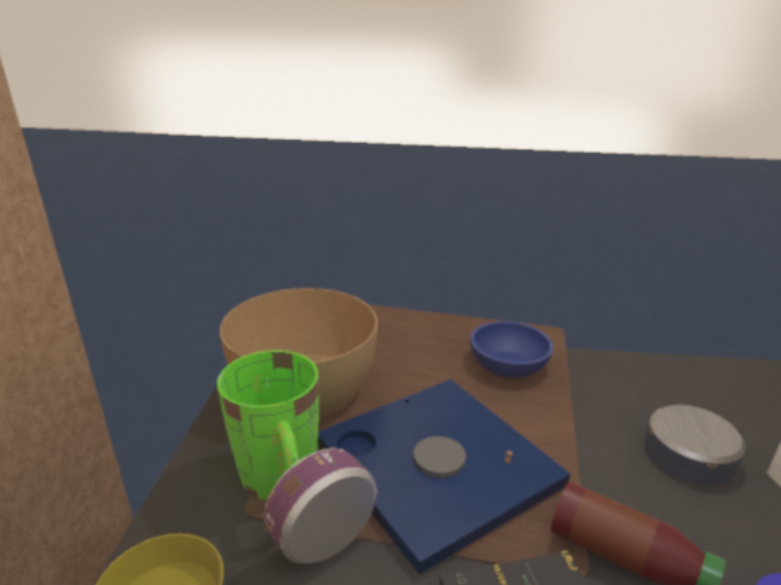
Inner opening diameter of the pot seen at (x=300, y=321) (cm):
16.2
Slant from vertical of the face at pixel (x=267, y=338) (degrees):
18
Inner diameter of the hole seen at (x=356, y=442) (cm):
3.7
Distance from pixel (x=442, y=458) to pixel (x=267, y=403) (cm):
17.3
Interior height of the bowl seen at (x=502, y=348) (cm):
3.2
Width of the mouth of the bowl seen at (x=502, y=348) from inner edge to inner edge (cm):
9.0
